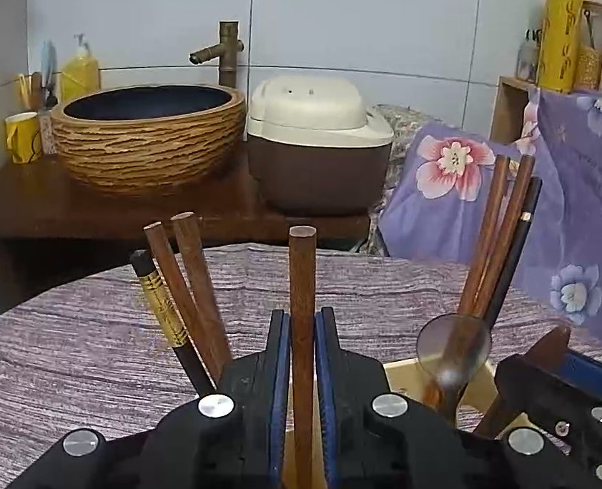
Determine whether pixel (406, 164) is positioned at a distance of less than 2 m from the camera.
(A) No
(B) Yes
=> (B) Yes
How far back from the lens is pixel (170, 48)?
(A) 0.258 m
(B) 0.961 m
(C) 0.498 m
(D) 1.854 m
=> (B) 0.961 m
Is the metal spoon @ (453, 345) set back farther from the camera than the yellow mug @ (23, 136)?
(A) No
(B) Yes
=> (A) No
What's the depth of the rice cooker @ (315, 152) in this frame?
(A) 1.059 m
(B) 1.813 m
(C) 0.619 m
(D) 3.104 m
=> (C) 0.619 m
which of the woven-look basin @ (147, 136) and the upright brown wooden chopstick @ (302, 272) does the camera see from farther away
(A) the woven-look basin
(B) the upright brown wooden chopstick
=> (A) the woven-look basin
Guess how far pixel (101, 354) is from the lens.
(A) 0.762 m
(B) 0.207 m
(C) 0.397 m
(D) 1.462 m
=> (C) 0.397 m
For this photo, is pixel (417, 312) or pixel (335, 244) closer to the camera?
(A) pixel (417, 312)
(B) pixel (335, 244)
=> (A) pixel (417, 312)
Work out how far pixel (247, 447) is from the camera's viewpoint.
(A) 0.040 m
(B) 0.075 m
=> (B) 0.075 m
